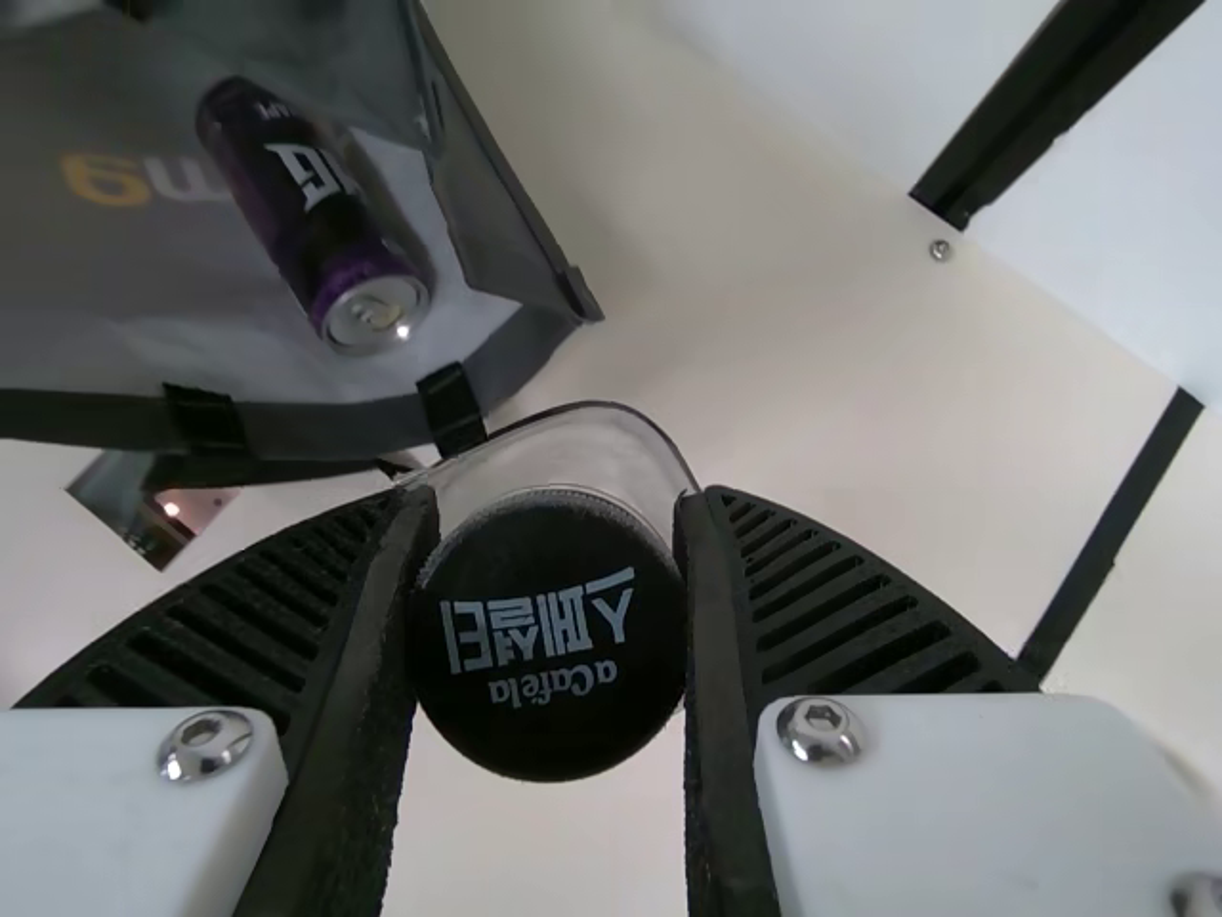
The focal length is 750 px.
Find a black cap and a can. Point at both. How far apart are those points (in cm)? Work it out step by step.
Black cap: at (545, 616), depth ≈ 9.8 cm
Can: at (358, 287), depth ≈ 33.3 cm
Gap in the image plane ≈ 14.2 cm
Depth gap = 33.3 - 9.8 = 23.5 cm
Straight-line distance = √(gap in the image plane² + depth gap²) = √(14.2² + 23.5²) = 27.5 cm
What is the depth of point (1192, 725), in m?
0.401
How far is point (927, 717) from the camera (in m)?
0.065
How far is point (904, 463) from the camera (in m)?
0.421
